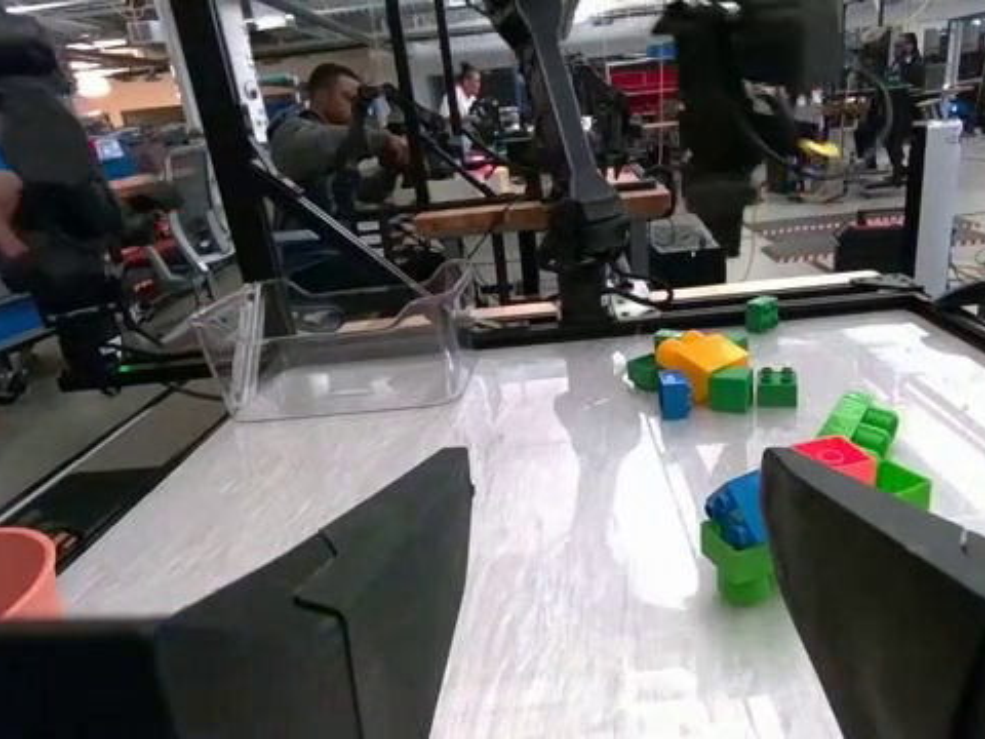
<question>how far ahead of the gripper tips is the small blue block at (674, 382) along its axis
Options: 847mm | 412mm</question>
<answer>412mm</answer>
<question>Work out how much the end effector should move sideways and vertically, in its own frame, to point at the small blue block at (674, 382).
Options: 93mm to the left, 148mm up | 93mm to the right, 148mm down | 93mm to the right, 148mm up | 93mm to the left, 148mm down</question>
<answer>93mm to the right, 148mm down</answer>
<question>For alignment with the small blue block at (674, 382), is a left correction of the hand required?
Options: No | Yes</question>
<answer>No</answer>
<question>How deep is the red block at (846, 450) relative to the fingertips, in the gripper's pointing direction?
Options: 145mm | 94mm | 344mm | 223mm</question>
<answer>223mm</answer>
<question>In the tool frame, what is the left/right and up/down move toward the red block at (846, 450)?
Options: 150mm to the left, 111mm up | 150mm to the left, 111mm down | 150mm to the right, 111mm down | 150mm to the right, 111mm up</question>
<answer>150mm to the right, 111mm down</answer>
